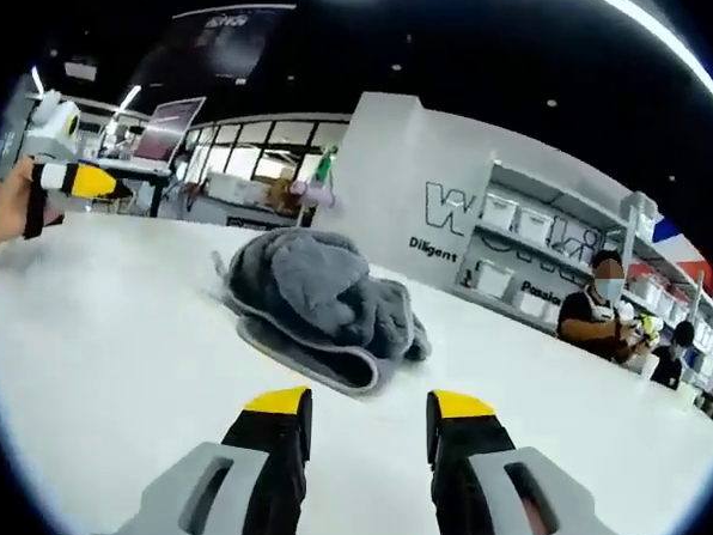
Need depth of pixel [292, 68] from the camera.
About 2.50 meters
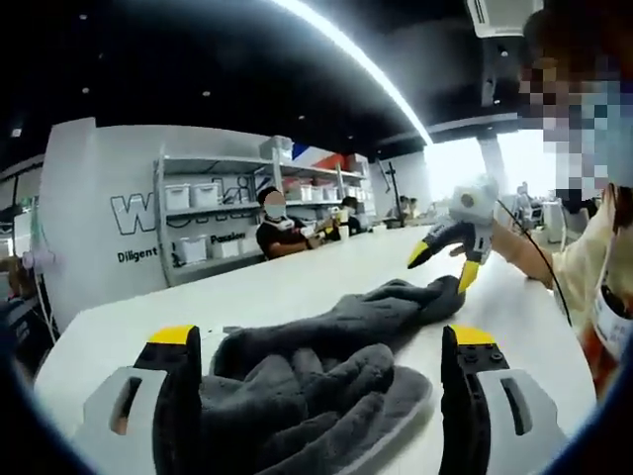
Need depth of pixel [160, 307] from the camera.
About 0.50 meters
